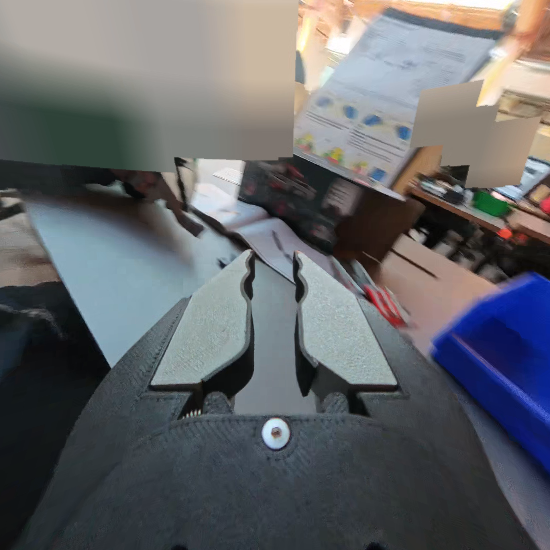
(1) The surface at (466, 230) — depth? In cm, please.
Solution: Maybe 149.5 cm.
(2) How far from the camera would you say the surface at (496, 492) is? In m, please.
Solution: 0.045 m, roughly.
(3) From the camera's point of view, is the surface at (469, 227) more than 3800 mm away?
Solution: No.
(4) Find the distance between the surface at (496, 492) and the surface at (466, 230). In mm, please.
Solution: They're about 1909 mm apart.
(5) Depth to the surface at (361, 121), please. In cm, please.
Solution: I'd estimate 52.2 cm.
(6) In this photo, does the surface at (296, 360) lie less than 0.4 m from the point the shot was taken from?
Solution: Yes.
